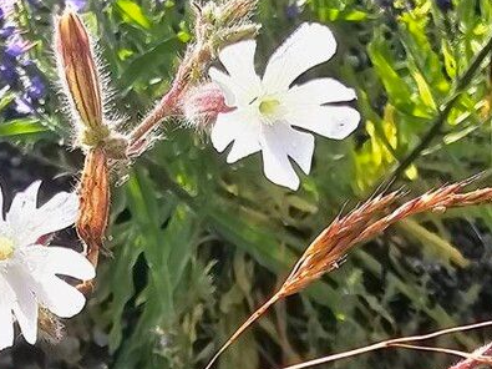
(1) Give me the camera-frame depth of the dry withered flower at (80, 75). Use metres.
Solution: 0.254 metres.
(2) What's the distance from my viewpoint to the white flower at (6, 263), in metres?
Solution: 0.250 metres.
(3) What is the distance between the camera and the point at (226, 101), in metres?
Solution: 0.257 metres.
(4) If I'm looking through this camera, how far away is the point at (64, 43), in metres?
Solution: 0.257 metres.
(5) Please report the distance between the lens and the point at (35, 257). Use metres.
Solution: 0.251 metres.
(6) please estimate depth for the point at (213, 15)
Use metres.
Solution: 0.265 metres.
